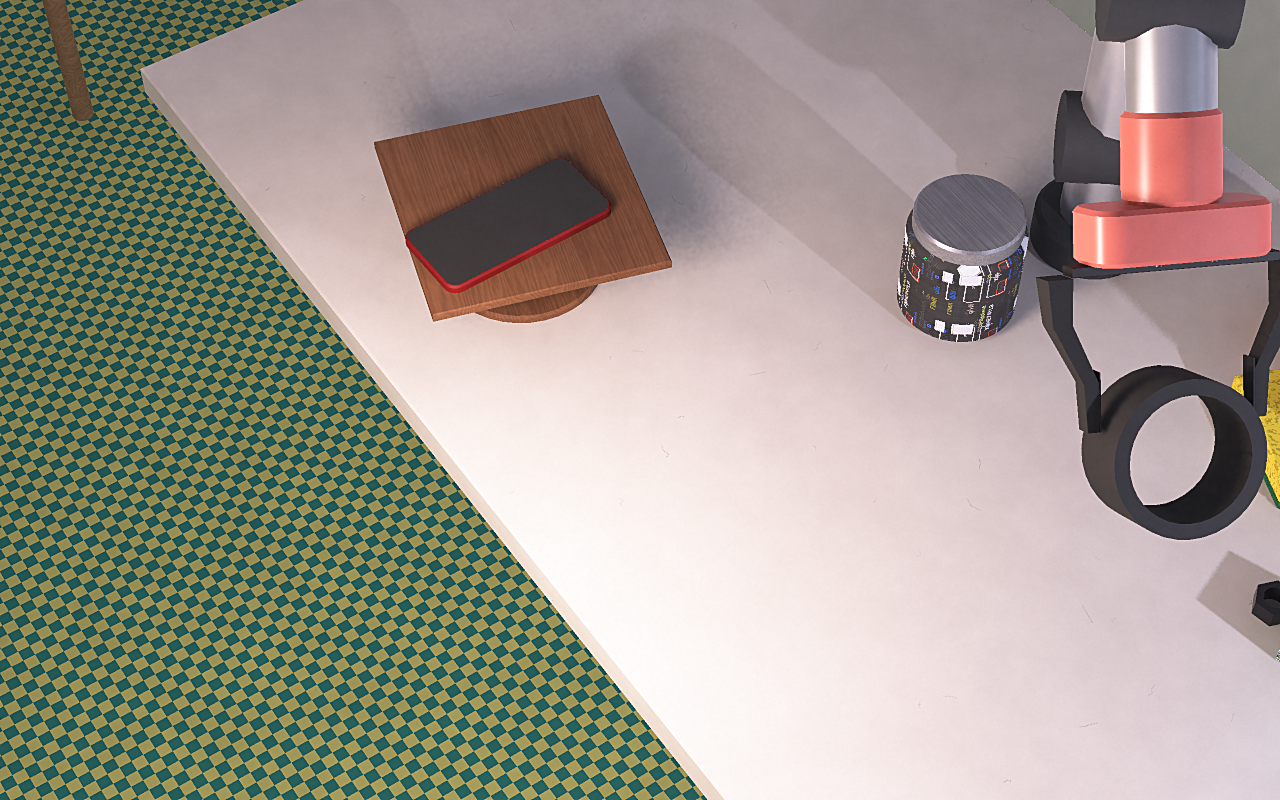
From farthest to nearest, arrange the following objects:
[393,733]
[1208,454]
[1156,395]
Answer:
1. [393,733]
2. [1208,454]
3. [1156,395]

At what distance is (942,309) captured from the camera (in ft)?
5.296

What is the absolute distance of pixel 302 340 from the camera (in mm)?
2731

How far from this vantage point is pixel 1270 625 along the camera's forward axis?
1.484 metres

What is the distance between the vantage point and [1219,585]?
150.6cm

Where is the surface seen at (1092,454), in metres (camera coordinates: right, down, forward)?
(0.266, 0.032, 1.296)

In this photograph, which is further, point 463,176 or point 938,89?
point 938,89

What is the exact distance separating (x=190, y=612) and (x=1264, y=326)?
4.890ft

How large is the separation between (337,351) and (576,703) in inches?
23.16

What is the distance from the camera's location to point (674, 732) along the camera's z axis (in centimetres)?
143.2

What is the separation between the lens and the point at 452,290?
5.171 ft

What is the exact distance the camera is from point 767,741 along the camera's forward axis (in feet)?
4.682

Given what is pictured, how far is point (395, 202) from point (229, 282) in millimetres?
1203

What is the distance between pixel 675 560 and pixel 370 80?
0.544 metres

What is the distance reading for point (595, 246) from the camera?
1.610 m

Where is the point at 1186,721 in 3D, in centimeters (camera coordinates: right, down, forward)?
(35.6, 20.9, 143.7)

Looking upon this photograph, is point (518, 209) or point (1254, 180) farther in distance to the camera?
point (1254, 180)

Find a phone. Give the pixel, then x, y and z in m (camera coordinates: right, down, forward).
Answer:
(507,225), at (-0.097, -0.127, 1.612)
